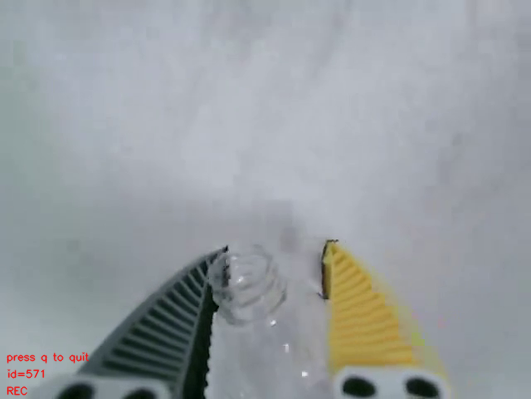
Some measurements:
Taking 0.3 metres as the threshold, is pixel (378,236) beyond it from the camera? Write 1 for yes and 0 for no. 0
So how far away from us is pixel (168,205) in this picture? 0.134 metres.
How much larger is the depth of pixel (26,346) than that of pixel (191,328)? 0.064 metres.
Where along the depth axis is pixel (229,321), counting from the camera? 0.143 metres.
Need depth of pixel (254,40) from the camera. 0.115 metres.
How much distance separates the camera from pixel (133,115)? 0.124 metres.
